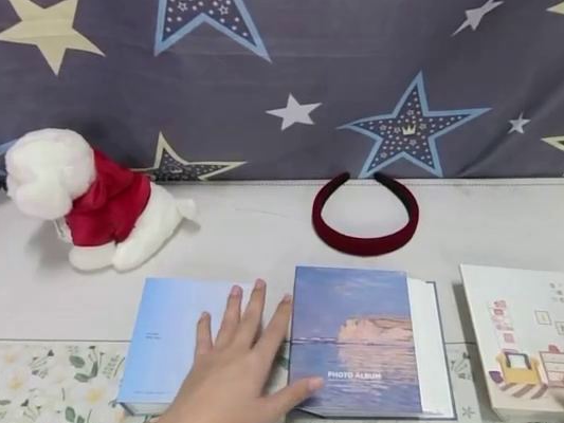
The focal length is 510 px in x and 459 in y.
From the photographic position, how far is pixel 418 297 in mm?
574

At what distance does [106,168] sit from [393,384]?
1.324ft

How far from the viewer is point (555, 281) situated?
1.834 feet

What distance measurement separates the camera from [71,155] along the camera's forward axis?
1.845 feet

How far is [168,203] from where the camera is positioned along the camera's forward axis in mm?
657

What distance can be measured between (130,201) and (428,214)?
1.233 ft

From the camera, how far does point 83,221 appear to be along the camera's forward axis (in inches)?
23.66

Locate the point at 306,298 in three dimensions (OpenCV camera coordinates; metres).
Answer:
(0.027, 0.106, 0.558)

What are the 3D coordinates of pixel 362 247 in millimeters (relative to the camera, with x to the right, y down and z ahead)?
(101, 50, 638)

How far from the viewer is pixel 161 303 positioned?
1.825ft

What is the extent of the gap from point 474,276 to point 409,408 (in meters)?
0.172

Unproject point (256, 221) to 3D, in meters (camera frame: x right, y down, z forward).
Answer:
(-0.033, 0.016, 0.690)

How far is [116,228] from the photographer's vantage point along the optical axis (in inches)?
24.12

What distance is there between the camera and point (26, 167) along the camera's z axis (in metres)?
0.551

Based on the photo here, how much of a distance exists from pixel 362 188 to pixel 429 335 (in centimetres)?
26.0

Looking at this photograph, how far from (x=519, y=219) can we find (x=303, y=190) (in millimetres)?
302

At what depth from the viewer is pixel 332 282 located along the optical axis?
0.568 metres

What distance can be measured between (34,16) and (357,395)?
1.795ft
